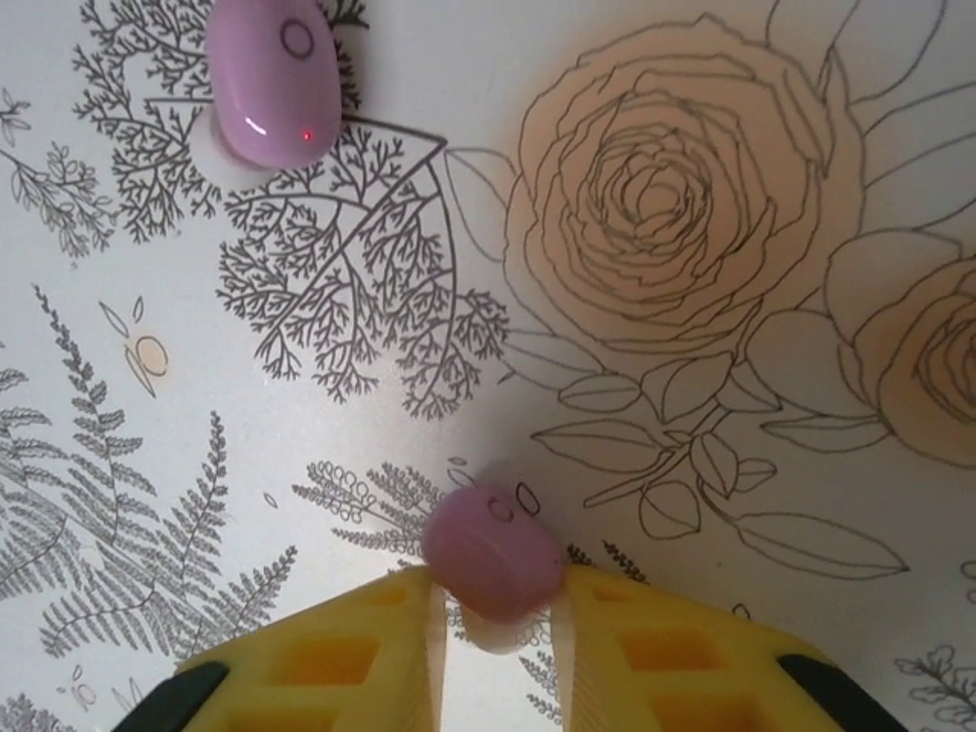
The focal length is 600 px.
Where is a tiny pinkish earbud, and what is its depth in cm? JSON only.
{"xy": [485, 549], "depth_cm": 8.4}
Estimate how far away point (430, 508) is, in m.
0.097
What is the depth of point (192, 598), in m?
0.124
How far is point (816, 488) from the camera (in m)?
0.076
